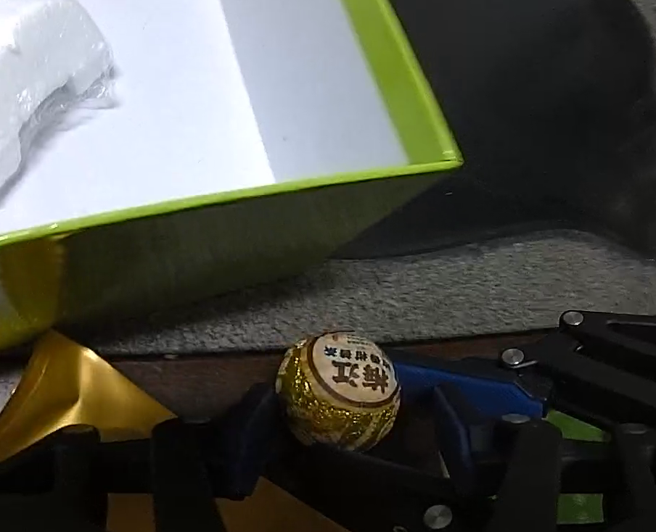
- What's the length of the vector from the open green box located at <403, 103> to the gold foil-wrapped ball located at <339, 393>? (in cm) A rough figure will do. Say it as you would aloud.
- Eight centimetres
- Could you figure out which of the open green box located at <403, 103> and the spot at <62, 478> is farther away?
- The open green box located at <403, 103>
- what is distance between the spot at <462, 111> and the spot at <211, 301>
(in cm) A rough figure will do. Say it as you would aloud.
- Seventeen centimetres
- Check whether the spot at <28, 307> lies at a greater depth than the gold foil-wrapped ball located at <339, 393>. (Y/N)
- N
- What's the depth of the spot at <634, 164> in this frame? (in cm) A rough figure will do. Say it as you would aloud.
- Thirty-three centimetres
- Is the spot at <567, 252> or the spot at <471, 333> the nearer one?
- The spot at <471, 333>
